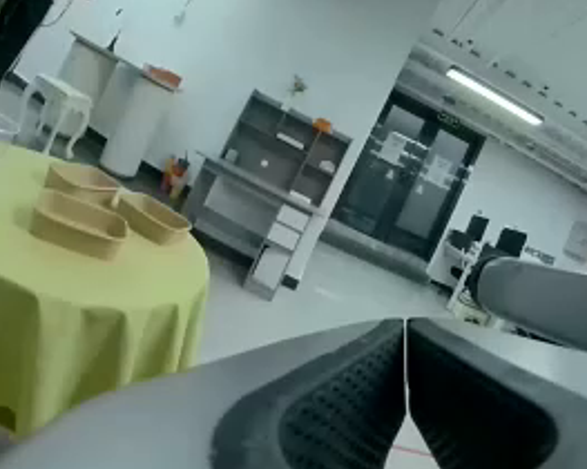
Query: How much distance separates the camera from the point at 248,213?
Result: Somewhere near 266.4 centimeters.
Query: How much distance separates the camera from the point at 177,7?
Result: Somewhere near 251.7 centimeters.
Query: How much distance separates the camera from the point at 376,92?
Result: Somewhere near 243.3 centimeters.
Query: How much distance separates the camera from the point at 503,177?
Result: Somewhere near 363.9 centimeters.
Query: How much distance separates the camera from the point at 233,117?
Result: Somewhere near 260.0 centimeters.
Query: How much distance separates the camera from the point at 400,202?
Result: Somewhere near 394.3 centimeters.
